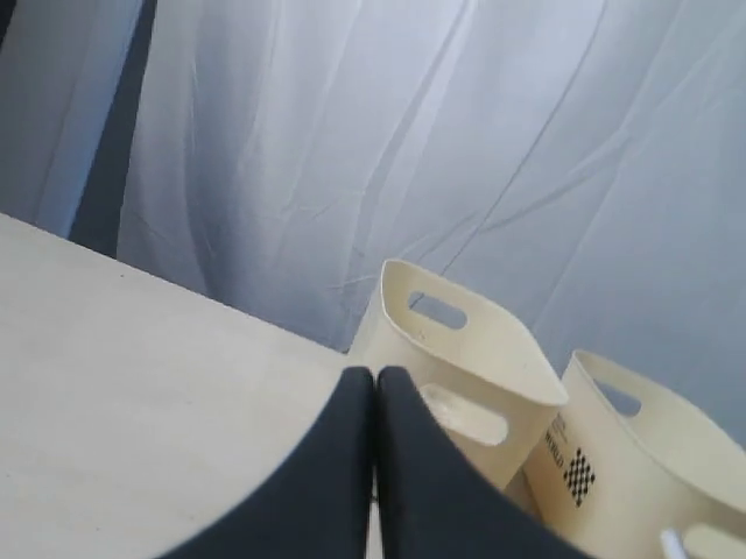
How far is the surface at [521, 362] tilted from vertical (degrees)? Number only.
7
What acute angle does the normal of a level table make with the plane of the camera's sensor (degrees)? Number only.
16
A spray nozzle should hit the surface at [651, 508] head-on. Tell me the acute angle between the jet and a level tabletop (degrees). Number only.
3
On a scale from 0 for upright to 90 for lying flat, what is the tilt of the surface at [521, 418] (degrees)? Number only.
6
